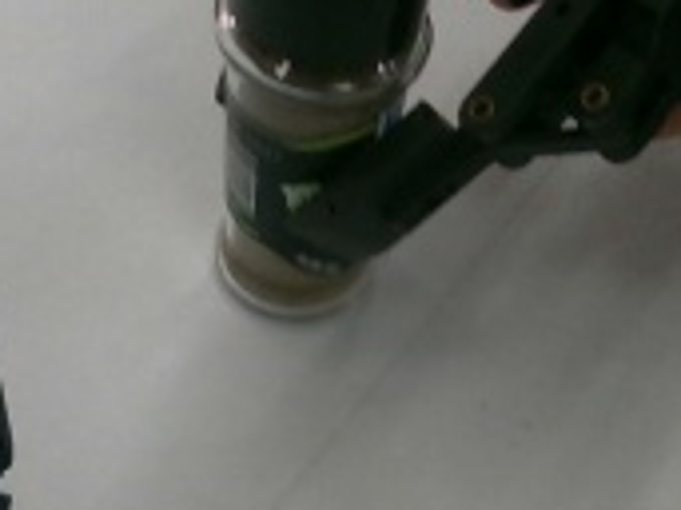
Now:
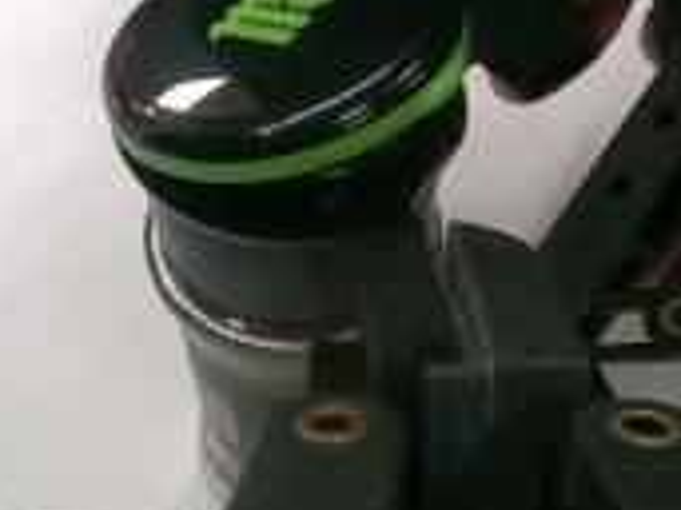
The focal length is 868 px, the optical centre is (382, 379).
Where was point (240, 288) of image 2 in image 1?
[286, 31]
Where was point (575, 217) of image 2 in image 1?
[526, 39]
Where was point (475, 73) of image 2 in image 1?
[479, 20]
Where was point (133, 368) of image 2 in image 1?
[168, 191]
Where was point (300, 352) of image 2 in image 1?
[319, 95]
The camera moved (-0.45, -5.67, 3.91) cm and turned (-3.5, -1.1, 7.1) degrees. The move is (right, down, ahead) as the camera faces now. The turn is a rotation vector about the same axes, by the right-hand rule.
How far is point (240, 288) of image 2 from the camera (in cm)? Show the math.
Same point in image 1: (286, 31)
Lens distortion: small
Corrected for the turn = (286, 31) rotated by (3.5, 1.1, -7.1) degrees = (254, -17)
Shift in y = -17 - 288 = -305 px
Pixels from centre = -17 - 379 = -396 px
Depth = (focal length · move down - pixels from centre · move ahead) / shift = (868 · (-5.67) - (-396) · 3.91) / (-305) = (-4921.56 - (-1548.36)) / (-305) = -3373.2 / (-305) = 11.1 cm
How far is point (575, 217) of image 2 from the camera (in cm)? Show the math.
Same point in image 1: (526, 39)
Lens distortion: small
Corrected for the turn = (526, 39) rotated by (3.5, 1.1, -7.1) degrees = (499, -42)
Shift in y = -42 - 217 = -259 px
Pixels from centre = -42 - 379 = -421 px
Depth = (focal length · move down - pixels from centre · move ahead) / shift = (868 · (-5.67) - (-421) · 3.91) / (-259) = (-4921.56 - (-1646.11)) / (-259) = -3275.45 / (-259) = 12.6 cm
